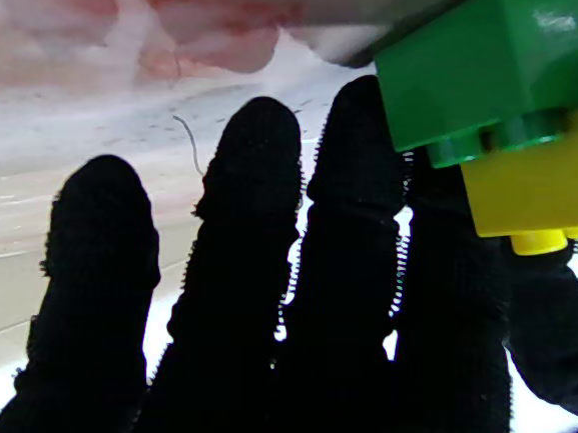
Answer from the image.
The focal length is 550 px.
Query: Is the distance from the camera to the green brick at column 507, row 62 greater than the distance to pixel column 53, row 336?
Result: No
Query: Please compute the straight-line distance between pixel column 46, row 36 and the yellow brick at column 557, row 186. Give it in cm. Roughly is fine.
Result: Approx. 8 cm
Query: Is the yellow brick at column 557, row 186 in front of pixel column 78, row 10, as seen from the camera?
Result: No
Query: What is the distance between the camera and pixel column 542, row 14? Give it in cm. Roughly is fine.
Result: Approx. 7 cm
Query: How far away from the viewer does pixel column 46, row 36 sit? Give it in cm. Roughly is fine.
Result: Approx. 7 cm
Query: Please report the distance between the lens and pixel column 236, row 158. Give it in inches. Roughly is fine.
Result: Approx. 4 in
